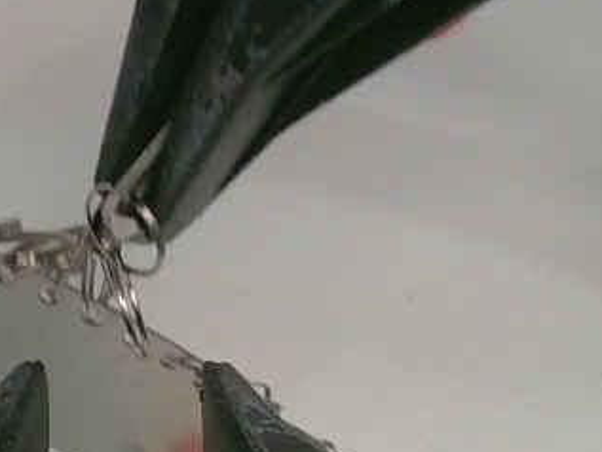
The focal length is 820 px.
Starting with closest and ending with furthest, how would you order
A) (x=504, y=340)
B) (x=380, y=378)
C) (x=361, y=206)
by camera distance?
1. (x=380, y=378)
2. (x=504, y=340)
3. (x=361, y=206)

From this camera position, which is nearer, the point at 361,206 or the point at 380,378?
the point at 380,378

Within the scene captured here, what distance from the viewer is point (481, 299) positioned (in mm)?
366

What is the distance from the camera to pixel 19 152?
1.358 feet

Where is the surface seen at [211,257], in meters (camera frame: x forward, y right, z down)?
(0.368, -0.041, 0.014)

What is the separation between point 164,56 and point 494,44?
1.431 feet

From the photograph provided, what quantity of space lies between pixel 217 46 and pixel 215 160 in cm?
2.1

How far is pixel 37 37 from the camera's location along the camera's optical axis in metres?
0.50

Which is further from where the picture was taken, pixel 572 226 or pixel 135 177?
pixel 572 226

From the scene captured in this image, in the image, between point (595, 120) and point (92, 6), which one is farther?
point (92, 6)

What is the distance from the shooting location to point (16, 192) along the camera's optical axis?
38.9cm

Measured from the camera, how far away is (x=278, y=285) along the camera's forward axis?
14.14 inches

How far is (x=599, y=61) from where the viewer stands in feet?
1.70

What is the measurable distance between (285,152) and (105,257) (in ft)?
0.96

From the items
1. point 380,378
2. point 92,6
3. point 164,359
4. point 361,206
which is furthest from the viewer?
point 92,6

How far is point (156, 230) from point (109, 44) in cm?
39.6

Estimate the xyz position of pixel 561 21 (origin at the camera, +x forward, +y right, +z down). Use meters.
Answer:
(0.551, 0.153, -0.123)

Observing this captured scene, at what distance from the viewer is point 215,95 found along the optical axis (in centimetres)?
11.5

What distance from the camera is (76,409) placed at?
16.4cm

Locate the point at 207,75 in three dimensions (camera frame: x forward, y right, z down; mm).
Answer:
(114, -13, -21)

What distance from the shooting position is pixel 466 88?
1.599 ft

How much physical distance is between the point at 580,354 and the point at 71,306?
0.25 m

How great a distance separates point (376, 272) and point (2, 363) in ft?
0.77
